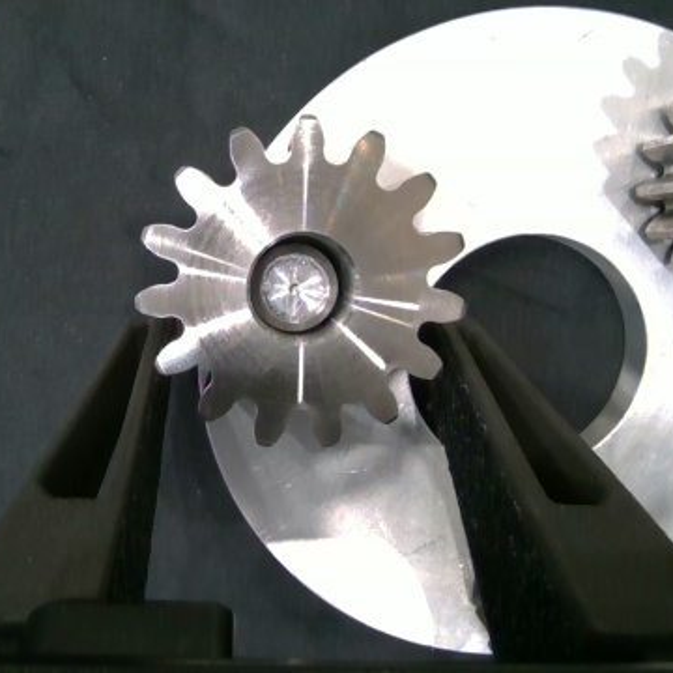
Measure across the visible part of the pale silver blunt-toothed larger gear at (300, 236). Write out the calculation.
Real size ~ 4.5 cm
Edge pixels: (300, 120), (300, 408)
Size in the image = 408 - 120 = 288 px
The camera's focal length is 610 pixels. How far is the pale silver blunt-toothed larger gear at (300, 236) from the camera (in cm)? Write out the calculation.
Depth = focal length * real size / size in the image = 610 * 4.5 / 288 = 9.5 cm
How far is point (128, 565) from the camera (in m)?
0.077
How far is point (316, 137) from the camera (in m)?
0.094
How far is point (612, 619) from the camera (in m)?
0.064
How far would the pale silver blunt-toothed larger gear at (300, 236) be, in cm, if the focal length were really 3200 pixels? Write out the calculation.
Depth = focal length * real size / size in the image = 3200 * 4.5 / 288 = 50.0 cm
